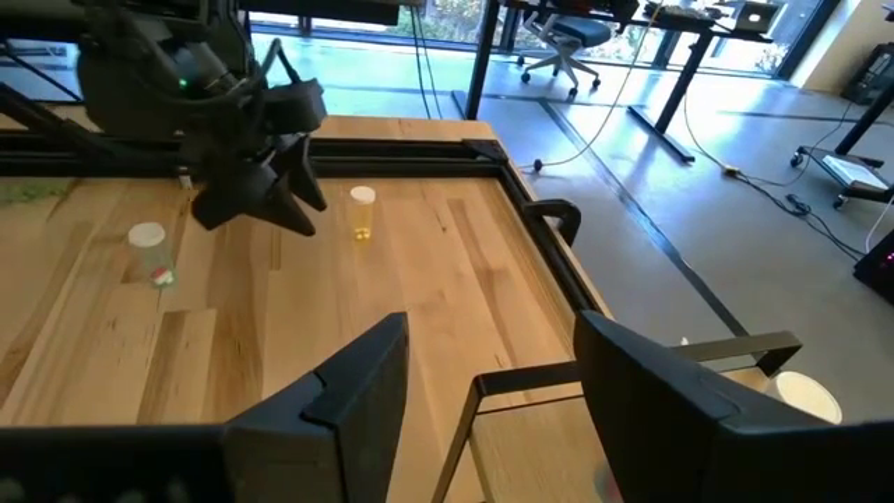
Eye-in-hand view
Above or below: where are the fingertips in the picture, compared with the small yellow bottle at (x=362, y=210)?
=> The fingertips appear below the small yellow bottle at (x=362, y=210) in the picture.
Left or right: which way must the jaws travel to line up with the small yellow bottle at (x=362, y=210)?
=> To reach the small yellow bottle at (x=362, y=210), the hand has to go left.
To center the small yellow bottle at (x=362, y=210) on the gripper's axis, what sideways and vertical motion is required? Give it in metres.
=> To line the gripper up with the small yellow bottle at (x=362, y=210) in its own frame, it should move 0.116 m to the left and 0.077 m down.
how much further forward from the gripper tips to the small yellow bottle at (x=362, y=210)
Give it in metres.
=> Only counting the approach direction, the small yellow bottle at (x=362, y=210) is forward of the fingertip plane by 0.392 m.
